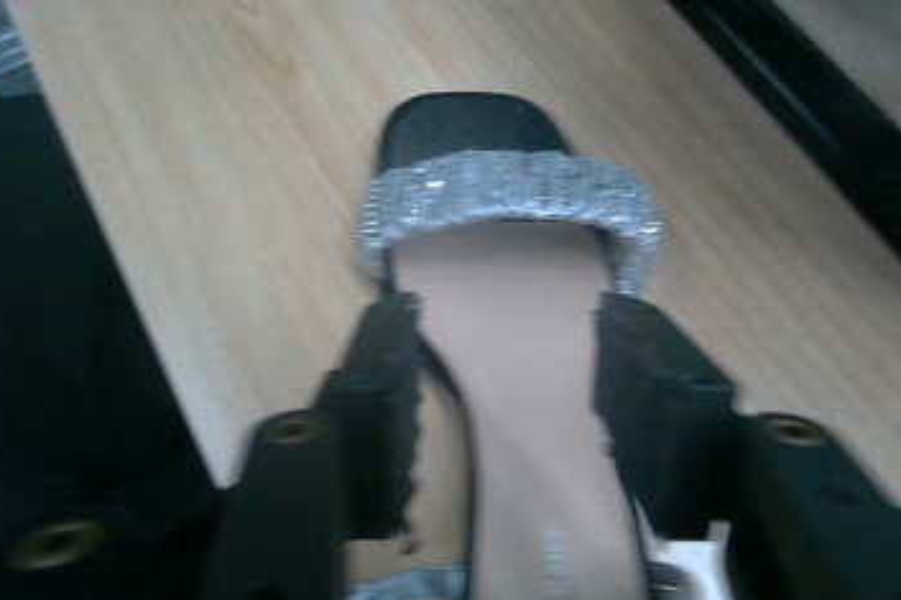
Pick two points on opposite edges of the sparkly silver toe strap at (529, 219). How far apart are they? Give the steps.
Real size ≈ 10.1 cm
Endpoints: (367, 208), (660, 229)
Size in the image = √((660 − 367)² + (229 − 208)²) = 294 px
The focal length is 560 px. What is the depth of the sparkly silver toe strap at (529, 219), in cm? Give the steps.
Distance from the camera = focal length × real size / size in the image = 560 × 10.1 / 294 = 19.2 cm
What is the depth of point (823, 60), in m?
0.227
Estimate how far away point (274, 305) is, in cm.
21.2
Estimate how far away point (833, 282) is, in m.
0.210
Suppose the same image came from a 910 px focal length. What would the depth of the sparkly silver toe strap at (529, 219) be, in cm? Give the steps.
Distance from the camera = focal length × real size / size in the image = 910 × 10.1 / 294 = 31.3 cm
